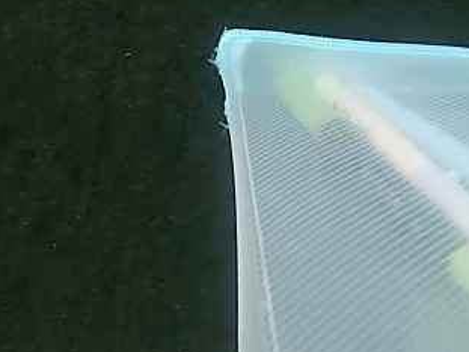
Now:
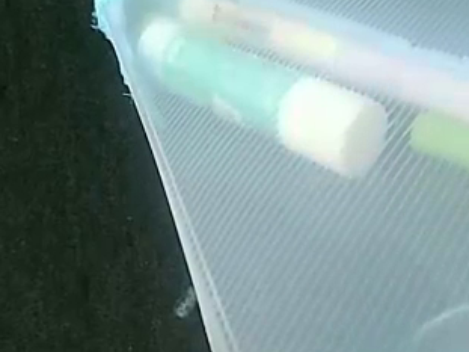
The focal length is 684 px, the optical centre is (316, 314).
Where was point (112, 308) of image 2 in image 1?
out of view
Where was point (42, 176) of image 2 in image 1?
[99, 254]
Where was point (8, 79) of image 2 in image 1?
[86, 163]
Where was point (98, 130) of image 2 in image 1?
[163, 220]
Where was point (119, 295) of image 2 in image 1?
out of view
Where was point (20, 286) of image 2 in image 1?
out of view
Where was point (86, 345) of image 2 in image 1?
out of view
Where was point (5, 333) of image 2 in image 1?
out of view
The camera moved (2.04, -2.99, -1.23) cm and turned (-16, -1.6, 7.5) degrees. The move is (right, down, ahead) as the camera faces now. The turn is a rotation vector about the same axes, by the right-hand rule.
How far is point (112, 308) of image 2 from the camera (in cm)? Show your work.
In image 1: out of view, so can't triangulate
Estimated depth: about 25.4 cm
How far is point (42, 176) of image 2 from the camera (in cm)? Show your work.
In image 1: (99, 254)
Lens distortion: small
Without the rotation = (99, 254) rotated by (16, 1.6, -7.5) degrees = (88, 84)
Shift in y = 84 - 176 = -92 px
Pixels from centre = 84 - 314 = -230 px
Depth = (focal length * move down - pixels from centre * move ahead) / shift = (684 * (-2.99) - (-230) * (-1.23)) / (-92) = (-2045.16 - 282.9) / (-92) = -2328.06 / (-92) = 25.3 cm
